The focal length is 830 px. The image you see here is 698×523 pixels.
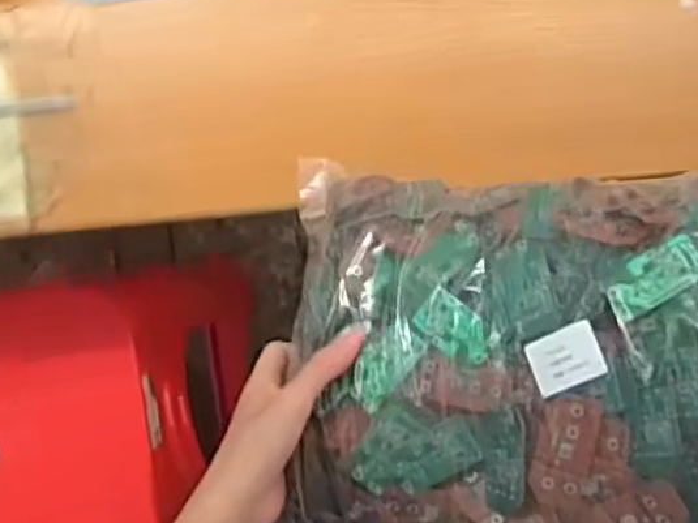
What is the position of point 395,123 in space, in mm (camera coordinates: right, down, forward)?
(48, -135, 812)

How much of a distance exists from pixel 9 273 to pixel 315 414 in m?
1.079

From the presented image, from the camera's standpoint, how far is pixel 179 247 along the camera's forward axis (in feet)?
4.751

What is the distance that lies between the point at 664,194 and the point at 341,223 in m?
0.205

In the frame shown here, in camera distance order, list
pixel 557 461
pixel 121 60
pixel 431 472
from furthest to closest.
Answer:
pixel 121 60, pixel 431 472, pixel 557 461

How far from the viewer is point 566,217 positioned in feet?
1.564

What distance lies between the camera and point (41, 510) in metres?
0.868

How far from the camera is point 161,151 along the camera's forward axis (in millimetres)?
809

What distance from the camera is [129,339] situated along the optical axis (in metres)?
0.855

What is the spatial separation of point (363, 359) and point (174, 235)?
1.003 metres

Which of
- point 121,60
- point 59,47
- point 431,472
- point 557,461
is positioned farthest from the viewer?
point 121,60

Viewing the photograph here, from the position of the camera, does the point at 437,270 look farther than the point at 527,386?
Yes

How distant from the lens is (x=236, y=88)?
2.655ft

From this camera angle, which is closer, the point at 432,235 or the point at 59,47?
the point at 432,235

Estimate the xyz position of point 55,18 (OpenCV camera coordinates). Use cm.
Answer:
(-23.1, -19.4, 70.3)

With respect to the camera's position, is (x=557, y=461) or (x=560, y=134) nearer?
(x=557, y=461)

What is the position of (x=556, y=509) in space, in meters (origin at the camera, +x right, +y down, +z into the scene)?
(0.112, 0.133, 0.433)

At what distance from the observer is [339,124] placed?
0.820 m

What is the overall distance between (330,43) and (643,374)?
50.1 centimetres

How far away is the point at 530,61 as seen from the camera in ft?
2.469

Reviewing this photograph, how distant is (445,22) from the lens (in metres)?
0.773

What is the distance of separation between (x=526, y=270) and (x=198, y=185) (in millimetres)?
442

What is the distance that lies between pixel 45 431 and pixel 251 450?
467 millimetres
